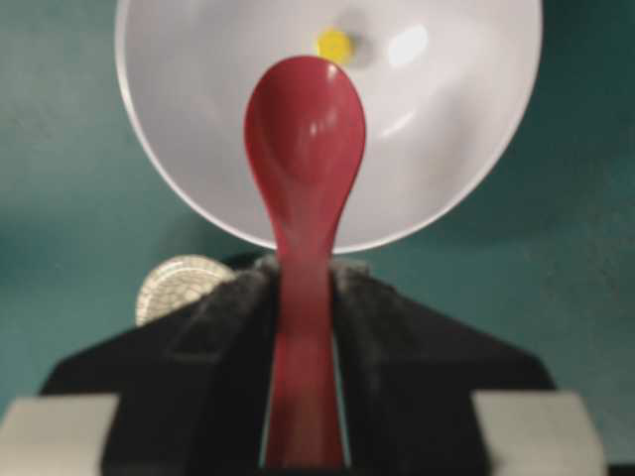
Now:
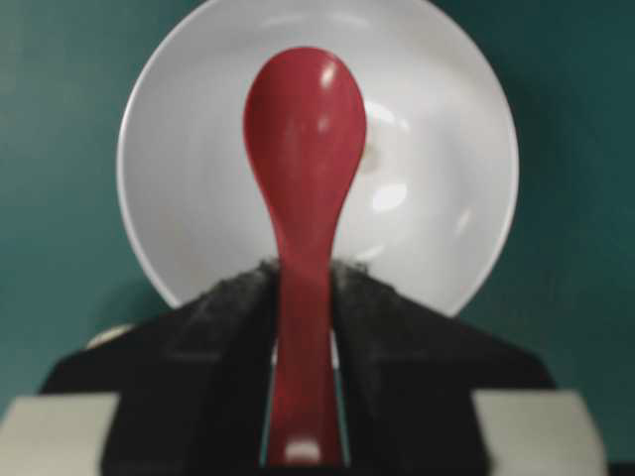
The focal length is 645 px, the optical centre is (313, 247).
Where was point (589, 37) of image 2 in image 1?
out of view
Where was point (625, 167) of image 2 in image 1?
out of view
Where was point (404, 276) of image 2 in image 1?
[462, 123]
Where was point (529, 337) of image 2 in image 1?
[632, 175]
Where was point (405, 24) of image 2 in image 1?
out of view
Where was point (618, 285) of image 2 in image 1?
out of view
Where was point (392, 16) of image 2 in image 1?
out of view
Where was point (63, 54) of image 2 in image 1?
out of view
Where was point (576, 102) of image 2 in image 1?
out of view
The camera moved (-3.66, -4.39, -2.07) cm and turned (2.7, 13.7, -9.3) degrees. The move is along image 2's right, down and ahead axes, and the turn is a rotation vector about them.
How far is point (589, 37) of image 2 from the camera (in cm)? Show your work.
Same point in image 1: out of view, so can't triangulate
Depth by eye ≈ 29.2 cm
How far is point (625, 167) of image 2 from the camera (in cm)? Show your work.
Same point in image 1: out of view, so can't triangulate
Depth by eye ≈ 29.8 cm
